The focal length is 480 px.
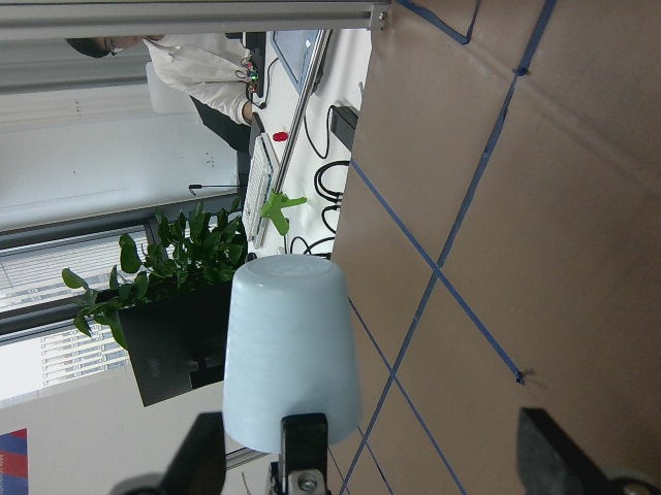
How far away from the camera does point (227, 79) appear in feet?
5.433

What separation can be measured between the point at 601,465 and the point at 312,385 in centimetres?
33.1

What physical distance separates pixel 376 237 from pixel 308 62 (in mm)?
386

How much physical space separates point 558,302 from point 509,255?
0.065 metres

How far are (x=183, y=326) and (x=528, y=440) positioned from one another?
1.030m

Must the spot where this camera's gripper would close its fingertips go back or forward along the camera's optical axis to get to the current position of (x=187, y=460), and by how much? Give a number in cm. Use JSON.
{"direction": "back", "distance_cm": 4.4}

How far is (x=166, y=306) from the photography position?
1.005 meters

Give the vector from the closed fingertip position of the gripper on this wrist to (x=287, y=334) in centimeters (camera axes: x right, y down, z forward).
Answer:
(-3.4, -1.5, 7.6)

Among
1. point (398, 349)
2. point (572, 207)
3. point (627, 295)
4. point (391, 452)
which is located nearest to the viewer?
point (627, 295)

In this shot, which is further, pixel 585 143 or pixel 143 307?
pixel 143 307

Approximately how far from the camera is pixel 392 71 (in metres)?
0.580

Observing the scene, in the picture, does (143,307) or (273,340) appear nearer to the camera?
(273,340)

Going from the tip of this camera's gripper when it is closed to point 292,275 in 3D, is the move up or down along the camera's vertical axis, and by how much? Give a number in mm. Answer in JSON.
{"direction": "up", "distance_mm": 43}

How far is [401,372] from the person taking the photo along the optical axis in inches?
28.57

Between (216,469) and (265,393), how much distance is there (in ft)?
0.342

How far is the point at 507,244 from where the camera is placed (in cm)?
46.9

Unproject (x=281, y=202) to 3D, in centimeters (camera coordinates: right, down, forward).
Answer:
(-11.5, -10.1, 107.3)

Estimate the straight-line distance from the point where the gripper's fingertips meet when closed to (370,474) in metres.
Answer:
0.863

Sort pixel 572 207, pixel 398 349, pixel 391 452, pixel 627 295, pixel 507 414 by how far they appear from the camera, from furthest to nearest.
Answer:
1. pixel 391 452
2. pixel 398 349
3. pixel 507 414
4. pixel 572 207
5. pixel 627 295

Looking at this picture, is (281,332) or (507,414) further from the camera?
(507,414)

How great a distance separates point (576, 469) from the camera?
11.1cm

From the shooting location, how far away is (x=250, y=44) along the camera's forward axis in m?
1.168

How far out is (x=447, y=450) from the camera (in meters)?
0.651

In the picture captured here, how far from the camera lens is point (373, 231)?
0.710 metres

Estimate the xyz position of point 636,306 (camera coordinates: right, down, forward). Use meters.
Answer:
(0.229, 0.045, 0.361)

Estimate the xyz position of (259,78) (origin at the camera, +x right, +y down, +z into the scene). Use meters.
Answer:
(-0.185, -0.430, 1.222)

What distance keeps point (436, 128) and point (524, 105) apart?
0.125 meters
